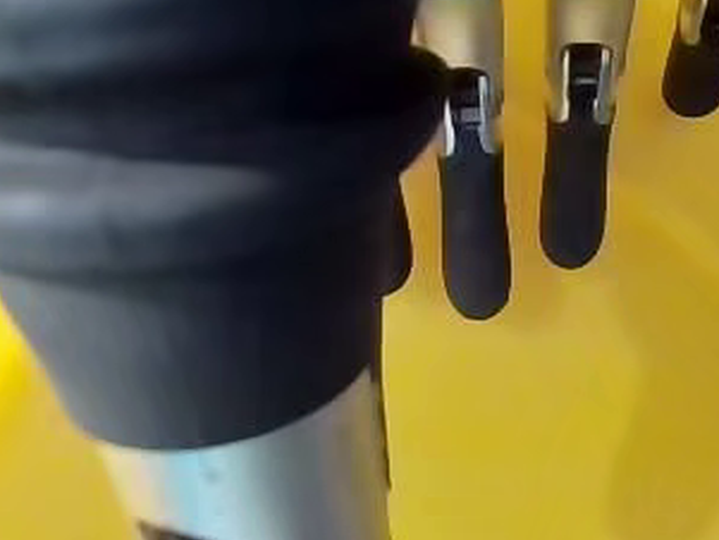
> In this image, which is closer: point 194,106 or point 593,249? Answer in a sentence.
It looks like point 194,106 is nearer.
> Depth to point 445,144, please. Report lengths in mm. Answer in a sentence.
Its depth is about 127 millimetres.
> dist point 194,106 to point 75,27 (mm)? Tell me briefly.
8 millimetres
